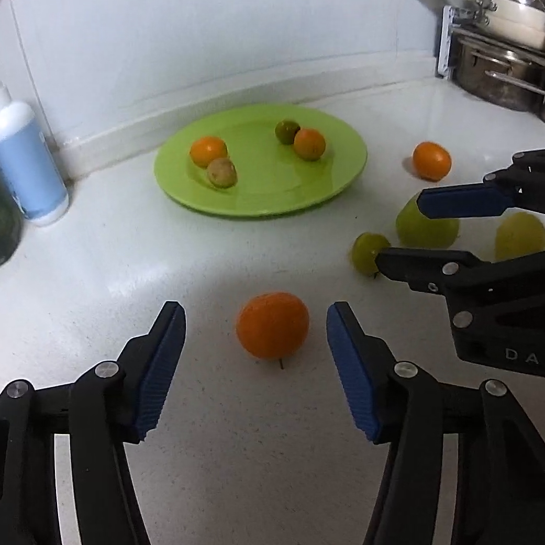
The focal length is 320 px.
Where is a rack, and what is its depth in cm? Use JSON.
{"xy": [445, 42], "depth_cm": 49.8}
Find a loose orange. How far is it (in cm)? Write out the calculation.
Location: (273, 325)
Edge pixels: (249, 354), (297, 297)
Apparent size = √((297 − 249)² + (354 − 297)²) = 75 px
Real size ≈ 4.1 cm
Depth = focal length × real size ÷ apparent size = 320 × 4.1 ÷ 75 = 17.5 cm
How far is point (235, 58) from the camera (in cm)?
39.2
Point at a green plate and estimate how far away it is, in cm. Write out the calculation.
Location: (343, 133)
Edge pixels: (153, 165), (367, 156)
Apparent size = √((367 − 153)² + (165 − 156)²) = 214 px
Real size ≈ 21.9 cm
Depth = focal length × real size ÷ apparent size = 320 × 21.9 ÷ 214 = 32.7 cm
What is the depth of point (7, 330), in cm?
20.1
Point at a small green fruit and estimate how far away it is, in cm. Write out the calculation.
Location: (367, 251)
Edge pixels: (358, 272), (376, 233)
Apparent size = √((376 − 358)² + (272 − 233)²) = 43 px
Real size ≈ 3.0 cm
Depth = focal length × real size ÷ apparent size = 320 × 3.0 ÷ 43 = 22.3 cm
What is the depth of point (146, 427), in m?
0.07
